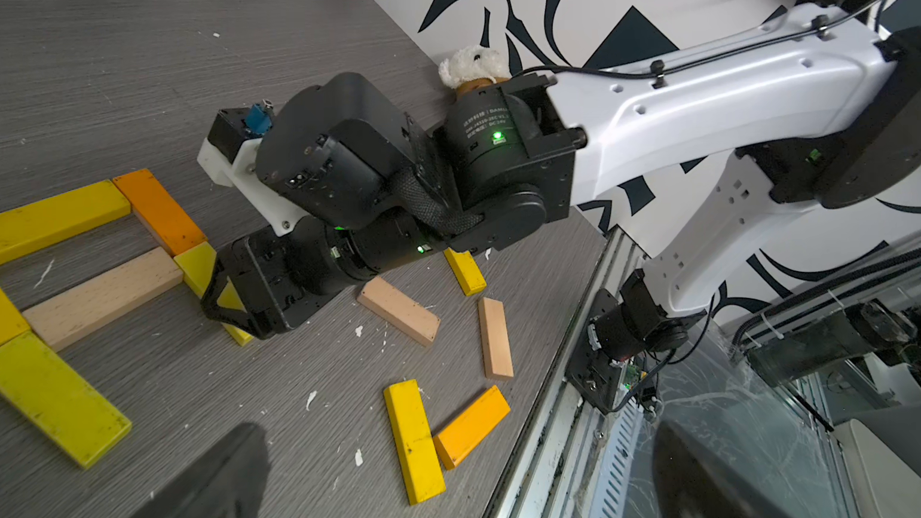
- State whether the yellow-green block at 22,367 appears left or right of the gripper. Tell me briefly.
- Left, judging by the image.
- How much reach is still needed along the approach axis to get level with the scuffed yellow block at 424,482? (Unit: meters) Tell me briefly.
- Roughly 0.144 m.
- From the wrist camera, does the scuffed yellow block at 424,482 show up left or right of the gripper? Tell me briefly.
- For the scuffed yellow block at 424,482, it's left.
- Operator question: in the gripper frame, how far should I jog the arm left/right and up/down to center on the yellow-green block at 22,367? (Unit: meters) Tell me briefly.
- You'd move 0.264 m left and 0.099 m down.
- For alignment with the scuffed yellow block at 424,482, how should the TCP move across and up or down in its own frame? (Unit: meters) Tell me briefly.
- Move 0.020 m left and 0.246 m down.
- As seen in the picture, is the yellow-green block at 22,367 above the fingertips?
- Yes.
